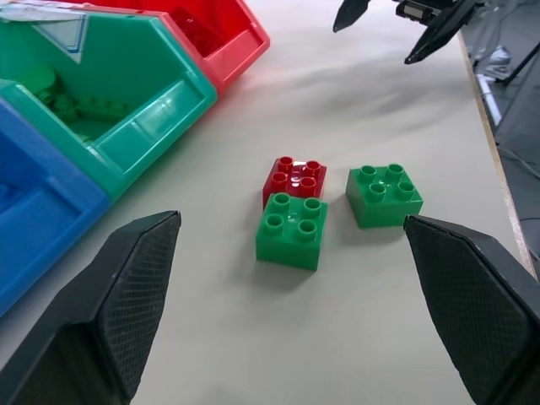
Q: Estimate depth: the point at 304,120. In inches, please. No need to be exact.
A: 11 inches
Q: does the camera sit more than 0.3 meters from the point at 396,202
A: No
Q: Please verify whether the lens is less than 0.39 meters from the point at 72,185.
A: Yes
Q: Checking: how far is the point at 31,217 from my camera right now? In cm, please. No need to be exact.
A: 14 centimeters
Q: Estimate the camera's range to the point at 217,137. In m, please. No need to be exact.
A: 0.26 meters
